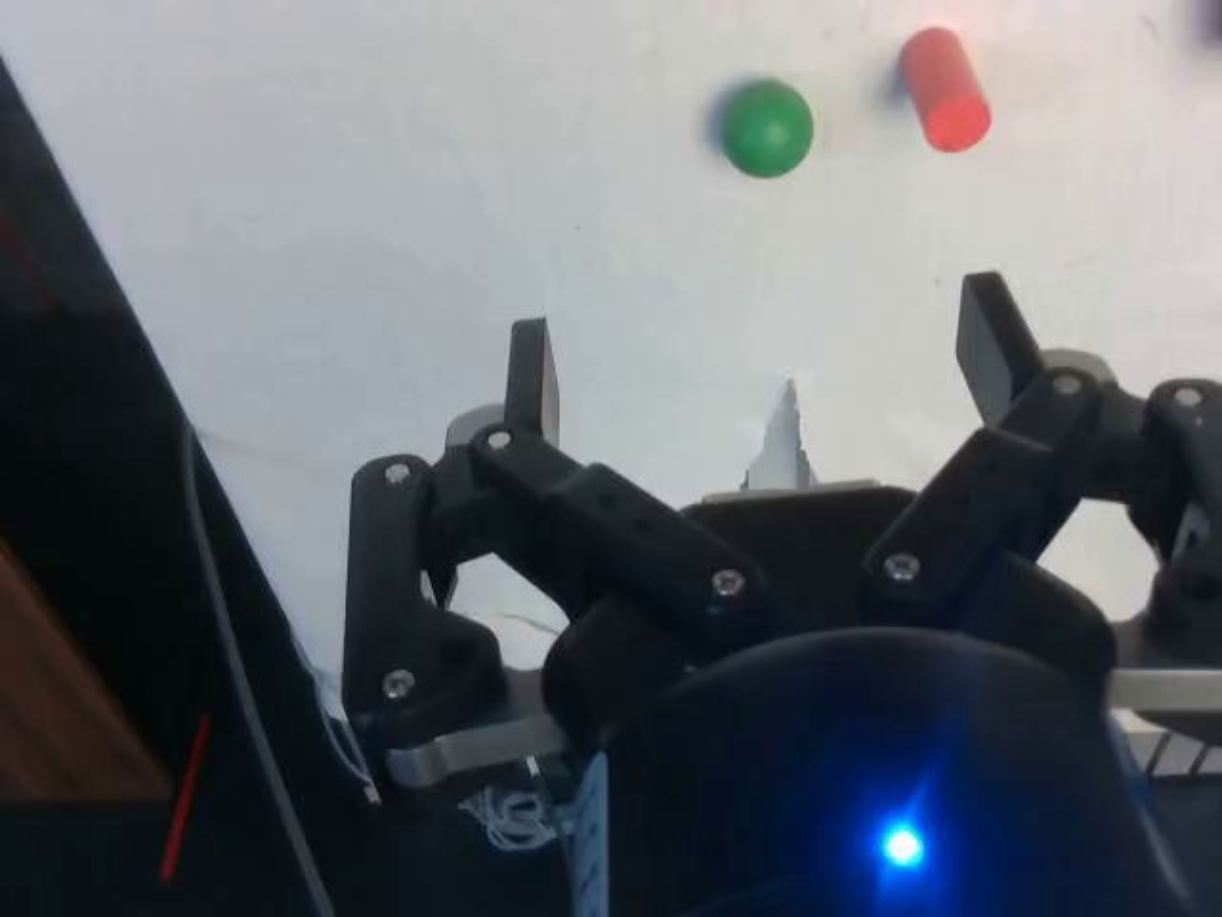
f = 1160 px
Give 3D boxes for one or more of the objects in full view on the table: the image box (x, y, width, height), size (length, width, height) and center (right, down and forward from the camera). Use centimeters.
1. red cylinder: [901, 27, 90, 126]; [3.0, 2.7, 6.1]; [14.8, -16.8, 52.5] cm
2. green ball: [722, 80, 91, 98]; [3.9, 3.3, 4.0]; [7.2, -16.0, 54.9] cm

